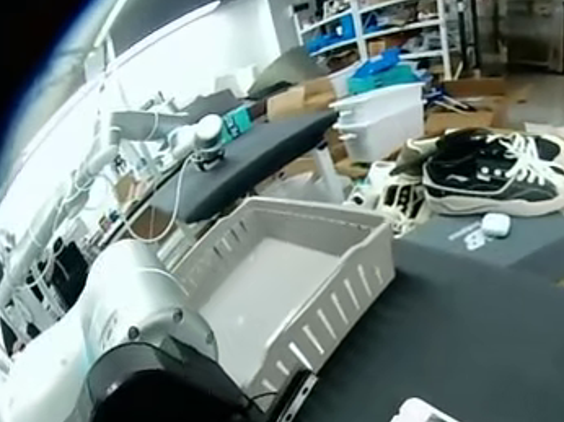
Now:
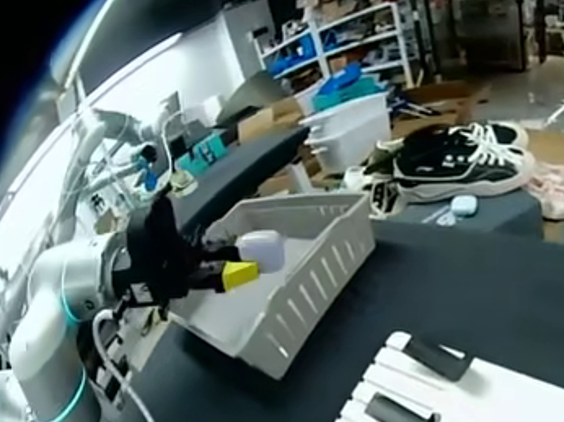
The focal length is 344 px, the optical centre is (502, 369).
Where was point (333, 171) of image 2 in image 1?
[360, 160]
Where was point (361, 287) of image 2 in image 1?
[373, 324]
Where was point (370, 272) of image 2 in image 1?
[386, 307]
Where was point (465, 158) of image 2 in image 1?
[502, 173]
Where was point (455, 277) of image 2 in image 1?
[484, 332]
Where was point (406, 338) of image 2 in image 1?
[421, 404]
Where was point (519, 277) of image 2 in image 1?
[556, 342]
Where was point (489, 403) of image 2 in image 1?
out of view
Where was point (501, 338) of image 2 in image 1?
[531, 420]
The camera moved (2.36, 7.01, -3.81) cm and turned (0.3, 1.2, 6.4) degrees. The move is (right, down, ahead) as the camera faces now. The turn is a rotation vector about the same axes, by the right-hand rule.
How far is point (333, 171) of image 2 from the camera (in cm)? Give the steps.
In image 1: (360, 160)
Lens distortion: too large to triangulate
Depth ≈ 136.0 cm
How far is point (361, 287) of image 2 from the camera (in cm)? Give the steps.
In image 1: (373, 324)
Lens distortion: too large to triangulate
Depth ≈ 37.5 cm
